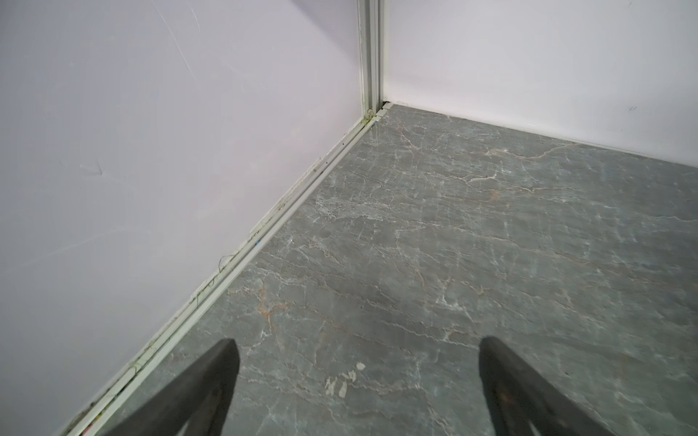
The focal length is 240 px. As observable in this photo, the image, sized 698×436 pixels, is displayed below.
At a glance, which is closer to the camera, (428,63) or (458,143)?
(458,143)

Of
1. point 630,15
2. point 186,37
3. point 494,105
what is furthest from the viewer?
point 494,105

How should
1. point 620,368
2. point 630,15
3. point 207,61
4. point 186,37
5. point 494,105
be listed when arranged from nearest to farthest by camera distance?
point 620,368
point 186,37
point 207,61
point 630,15
point 494,105

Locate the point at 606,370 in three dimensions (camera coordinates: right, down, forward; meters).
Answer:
(0.201, 0.116, 0.195)

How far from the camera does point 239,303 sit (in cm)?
25.9

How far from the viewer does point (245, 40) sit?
0.276 metres

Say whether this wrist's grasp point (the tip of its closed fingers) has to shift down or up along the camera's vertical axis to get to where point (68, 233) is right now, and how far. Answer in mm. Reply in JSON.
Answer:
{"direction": "up", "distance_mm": 37}

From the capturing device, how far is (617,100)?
1.129 feet

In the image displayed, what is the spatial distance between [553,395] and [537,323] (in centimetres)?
19.5

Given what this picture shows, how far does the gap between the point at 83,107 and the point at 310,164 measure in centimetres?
28.3

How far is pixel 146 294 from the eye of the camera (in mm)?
271

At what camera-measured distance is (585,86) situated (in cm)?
35.2

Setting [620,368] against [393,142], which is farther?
[393,142]

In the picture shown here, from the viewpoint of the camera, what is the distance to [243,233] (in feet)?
1.178

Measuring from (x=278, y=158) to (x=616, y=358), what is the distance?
41.6 cm

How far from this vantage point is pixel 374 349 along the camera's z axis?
219 millimetres

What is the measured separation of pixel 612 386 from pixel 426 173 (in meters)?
0.261

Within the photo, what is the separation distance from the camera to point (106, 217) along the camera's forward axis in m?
0.221

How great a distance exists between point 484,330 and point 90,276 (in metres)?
0.361

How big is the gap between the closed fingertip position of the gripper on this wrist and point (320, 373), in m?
0.143

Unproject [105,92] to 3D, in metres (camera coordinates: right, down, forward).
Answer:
(-0.198, -0.092, 0.196)

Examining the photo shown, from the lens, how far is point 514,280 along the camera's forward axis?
0.246 m

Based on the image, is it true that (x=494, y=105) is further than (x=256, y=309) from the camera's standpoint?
Yes

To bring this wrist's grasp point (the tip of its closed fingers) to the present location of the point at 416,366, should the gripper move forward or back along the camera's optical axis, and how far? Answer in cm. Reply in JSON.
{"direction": "forward", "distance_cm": 11.4}

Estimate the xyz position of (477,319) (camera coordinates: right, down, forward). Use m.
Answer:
(0.114, 0.090, 0.227)

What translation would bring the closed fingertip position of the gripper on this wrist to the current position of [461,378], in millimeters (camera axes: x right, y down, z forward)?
(89, 74, 106)

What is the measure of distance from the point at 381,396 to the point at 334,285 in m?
0.101
